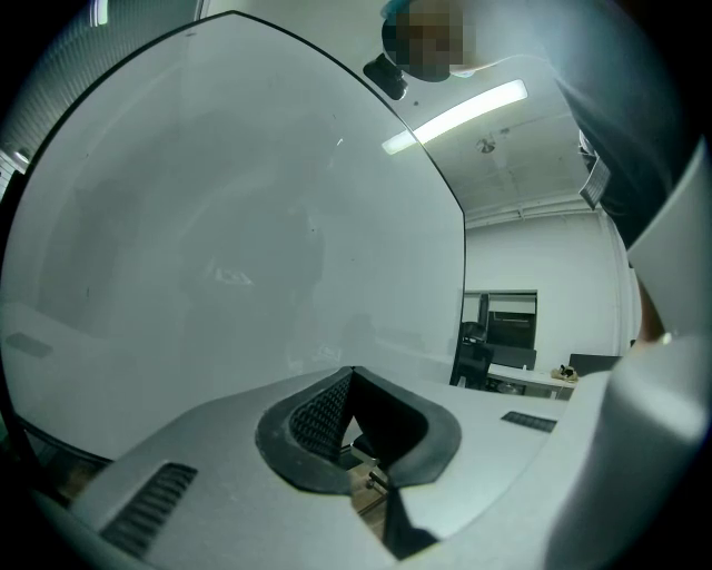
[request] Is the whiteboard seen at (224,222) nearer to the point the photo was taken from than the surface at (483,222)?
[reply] yes
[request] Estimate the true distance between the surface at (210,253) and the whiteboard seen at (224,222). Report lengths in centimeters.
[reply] 3.5 centimeters
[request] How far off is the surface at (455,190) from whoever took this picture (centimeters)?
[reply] 198.6 centimeters
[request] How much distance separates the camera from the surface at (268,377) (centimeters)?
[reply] 16.8 centimeters
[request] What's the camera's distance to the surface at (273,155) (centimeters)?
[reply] 16.8 centimeters
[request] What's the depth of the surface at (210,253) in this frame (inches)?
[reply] 5.3 inches
